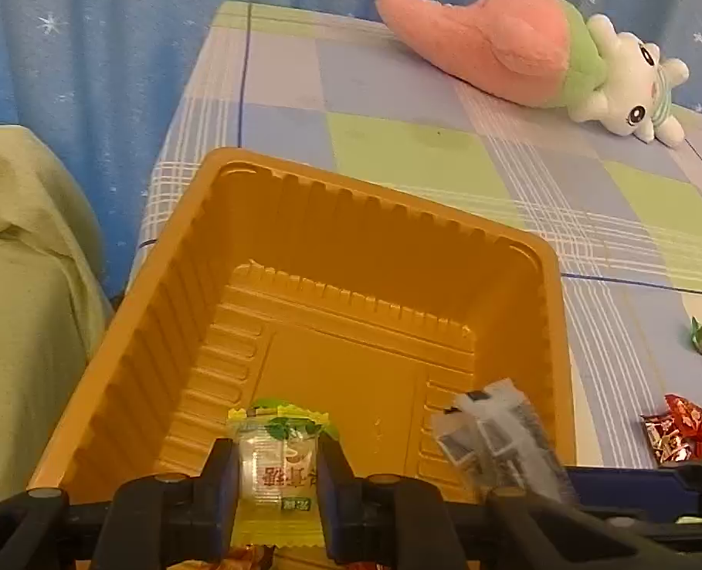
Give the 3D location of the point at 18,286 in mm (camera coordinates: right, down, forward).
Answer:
(-457, -3, 703)

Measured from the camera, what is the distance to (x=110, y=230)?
3.115 ft

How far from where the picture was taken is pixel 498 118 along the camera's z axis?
56.7 cm

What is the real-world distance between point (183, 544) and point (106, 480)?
14.1cm

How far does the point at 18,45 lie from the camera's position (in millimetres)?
689

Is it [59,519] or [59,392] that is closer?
[59,519]

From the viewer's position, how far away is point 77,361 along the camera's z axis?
0.812m

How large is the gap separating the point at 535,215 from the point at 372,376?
22.8 centimetres

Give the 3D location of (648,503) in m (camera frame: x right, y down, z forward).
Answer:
(0.101, 0.070, 0.163)

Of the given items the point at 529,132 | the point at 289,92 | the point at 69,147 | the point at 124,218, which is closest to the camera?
the point at 289,92

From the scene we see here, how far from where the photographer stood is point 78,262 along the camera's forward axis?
0.787 metres

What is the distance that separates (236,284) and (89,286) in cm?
57.5

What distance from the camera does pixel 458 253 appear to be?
0.340 meters

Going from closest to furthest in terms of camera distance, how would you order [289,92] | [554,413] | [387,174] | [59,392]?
[554,413] → [387,174] → [289,92] → [59,392]

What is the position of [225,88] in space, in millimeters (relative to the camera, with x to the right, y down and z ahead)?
(-110, -181, 496)

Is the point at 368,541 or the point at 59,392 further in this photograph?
the point at 59,392

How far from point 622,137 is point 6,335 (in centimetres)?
80.9

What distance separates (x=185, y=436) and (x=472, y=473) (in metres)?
0.157

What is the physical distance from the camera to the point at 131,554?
7.3cm

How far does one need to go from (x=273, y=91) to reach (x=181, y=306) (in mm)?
299

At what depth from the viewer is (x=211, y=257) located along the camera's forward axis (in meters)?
0.310

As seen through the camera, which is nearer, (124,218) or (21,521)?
(21,521)

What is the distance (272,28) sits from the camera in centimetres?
61.3
